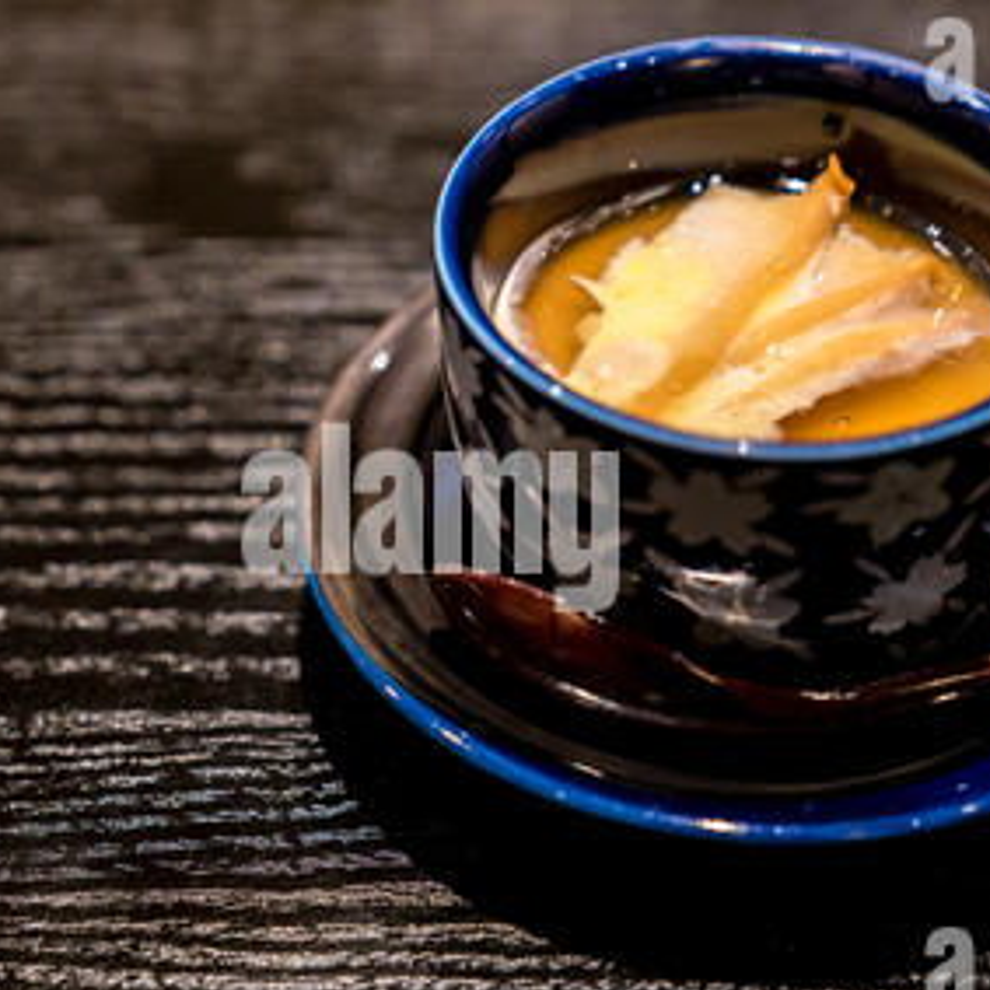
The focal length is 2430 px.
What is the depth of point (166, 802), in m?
0.303
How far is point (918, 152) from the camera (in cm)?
31.5
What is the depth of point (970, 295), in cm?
31.4
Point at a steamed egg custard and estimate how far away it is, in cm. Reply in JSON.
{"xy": [764, 313], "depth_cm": 30.2}
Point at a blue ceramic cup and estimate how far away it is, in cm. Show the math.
Location: (785, 501)
Edges: (589, 68), (981, 613)
Size in the image = √((981 − 589)² + (613 − 68)²) = 671 px
Physical size ≈ 7.8 cm
Distance = focal length × physical size ÷ size in the image = 2430 × 7.8 ÷ 671 = 28.2 cm
